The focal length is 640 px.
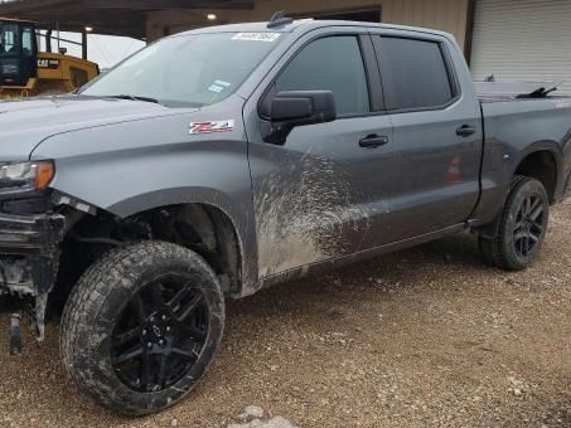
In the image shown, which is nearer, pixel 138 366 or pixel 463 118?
pixel 138 366

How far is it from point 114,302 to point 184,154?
0.78 meters

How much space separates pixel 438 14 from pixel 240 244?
1196 cm

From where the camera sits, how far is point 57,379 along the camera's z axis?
3.37 metres

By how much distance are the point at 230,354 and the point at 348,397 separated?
0.78 m

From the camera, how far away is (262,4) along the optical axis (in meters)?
17.7

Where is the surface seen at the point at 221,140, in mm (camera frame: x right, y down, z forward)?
(-323, -369, 3211)

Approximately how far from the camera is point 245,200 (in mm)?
3318

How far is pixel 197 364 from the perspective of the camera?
10.4 feet

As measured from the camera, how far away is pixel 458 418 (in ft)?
10.5

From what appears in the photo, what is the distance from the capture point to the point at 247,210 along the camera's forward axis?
3.35m

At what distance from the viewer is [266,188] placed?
342cm

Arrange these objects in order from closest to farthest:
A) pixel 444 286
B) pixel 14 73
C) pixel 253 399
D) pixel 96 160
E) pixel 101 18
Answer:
1. pixel 96 160
2. pixel 253 399
3. pixel 444 286
4. pixel 14 73
5. pixel 101 18

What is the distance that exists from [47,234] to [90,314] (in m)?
0.40

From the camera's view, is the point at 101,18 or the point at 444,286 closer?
the point at 444,286

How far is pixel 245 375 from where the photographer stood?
11.5ft

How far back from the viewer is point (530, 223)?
5.64 m

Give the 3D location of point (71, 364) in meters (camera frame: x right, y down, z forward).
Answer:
(-0.94, 0.66, 2.78)

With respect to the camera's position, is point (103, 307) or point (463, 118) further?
point (463, 118)

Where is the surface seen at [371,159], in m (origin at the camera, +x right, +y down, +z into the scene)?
(0.52, -0.33, 3.98)

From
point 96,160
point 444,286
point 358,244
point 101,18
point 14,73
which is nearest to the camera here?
point 96,160

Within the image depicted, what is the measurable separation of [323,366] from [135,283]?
131 cm

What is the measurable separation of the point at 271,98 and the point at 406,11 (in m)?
12.1
